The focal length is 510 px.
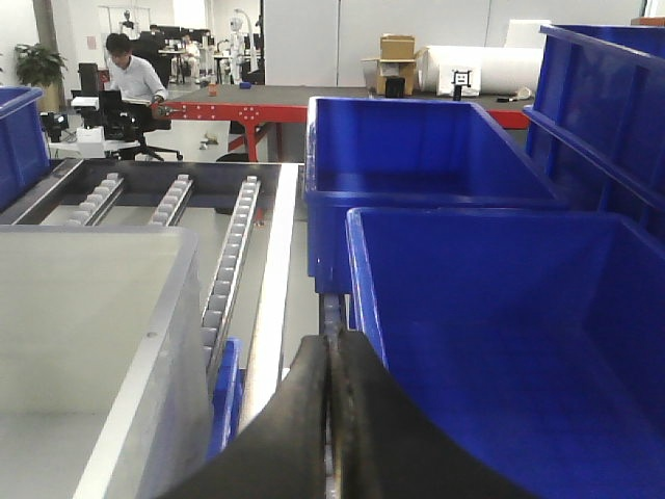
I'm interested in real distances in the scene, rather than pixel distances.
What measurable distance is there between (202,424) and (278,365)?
0.358 ft

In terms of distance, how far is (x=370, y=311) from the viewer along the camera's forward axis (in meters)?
0.452

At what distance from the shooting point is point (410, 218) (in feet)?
2.034

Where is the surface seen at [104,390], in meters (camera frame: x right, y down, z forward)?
(-0.235, 0.164, 0.535)

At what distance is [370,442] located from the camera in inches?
3.07

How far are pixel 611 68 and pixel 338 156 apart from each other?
1.601 feet

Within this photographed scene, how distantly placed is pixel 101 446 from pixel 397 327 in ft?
1.515

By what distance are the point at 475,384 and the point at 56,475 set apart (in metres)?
0.438

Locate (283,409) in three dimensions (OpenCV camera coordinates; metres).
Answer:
(-0.009, 0.030, 0.089)

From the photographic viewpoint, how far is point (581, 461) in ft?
1.658

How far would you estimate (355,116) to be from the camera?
100.8 centimetres

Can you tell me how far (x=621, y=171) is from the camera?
0.723m

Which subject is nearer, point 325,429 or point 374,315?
point 325,429

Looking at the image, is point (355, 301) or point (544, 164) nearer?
point (355, 301)

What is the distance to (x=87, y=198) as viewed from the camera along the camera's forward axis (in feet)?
3.290

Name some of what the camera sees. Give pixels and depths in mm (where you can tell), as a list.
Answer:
- seated person (130, 78)
- blue bin (499, 344): 661 mm

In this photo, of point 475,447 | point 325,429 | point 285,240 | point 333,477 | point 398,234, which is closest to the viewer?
point 325,429

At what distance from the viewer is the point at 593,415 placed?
558 millimetres
